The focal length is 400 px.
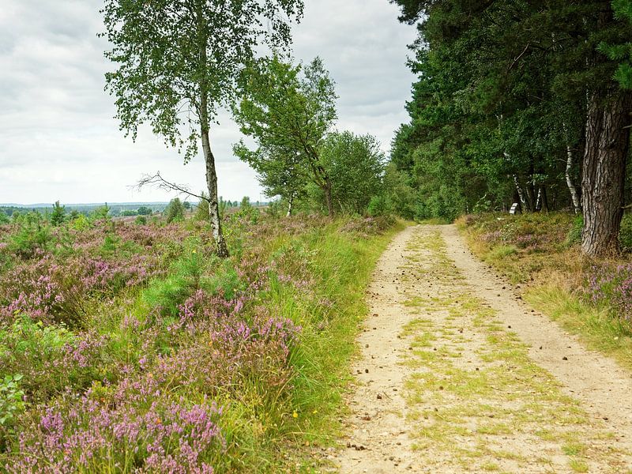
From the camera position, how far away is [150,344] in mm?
4988

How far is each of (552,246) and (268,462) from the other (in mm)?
12096

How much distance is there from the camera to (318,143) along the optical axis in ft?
73.3

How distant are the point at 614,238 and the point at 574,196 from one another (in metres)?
8.04

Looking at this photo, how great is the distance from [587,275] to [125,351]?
843cm

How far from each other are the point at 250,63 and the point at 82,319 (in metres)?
7.67

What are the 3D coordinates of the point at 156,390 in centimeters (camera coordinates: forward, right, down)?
(376, -151, 146)

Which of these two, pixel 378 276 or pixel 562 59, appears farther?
pixel 378 276

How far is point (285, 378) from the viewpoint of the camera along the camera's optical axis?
439 cm

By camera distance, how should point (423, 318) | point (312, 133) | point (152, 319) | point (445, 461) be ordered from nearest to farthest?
point (445, 461) < point (152, 319) < point (423, 318) < point (312, 133)

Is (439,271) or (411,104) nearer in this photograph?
(439,271)

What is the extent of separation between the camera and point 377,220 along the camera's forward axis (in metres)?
24.5

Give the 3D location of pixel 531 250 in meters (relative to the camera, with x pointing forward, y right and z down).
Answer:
(12.72, 6.90, 0.42)

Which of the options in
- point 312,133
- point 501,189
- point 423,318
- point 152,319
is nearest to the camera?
point 152,319

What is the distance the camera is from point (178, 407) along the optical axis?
3.39 meters

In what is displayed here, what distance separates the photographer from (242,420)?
12.1ft

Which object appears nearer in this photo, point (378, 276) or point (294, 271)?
point (294, 271)

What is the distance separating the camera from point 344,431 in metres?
4.16

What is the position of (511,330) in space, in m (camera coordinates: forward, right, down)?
(7.05, 3.48, 1.67)

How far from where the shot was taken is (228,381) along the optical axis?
13.7 feet

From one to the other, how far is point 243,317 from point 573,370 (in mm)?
4553

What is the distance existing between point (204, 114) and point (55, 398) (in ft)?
26.4

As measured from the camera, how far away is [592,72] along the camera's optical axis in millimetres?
8289
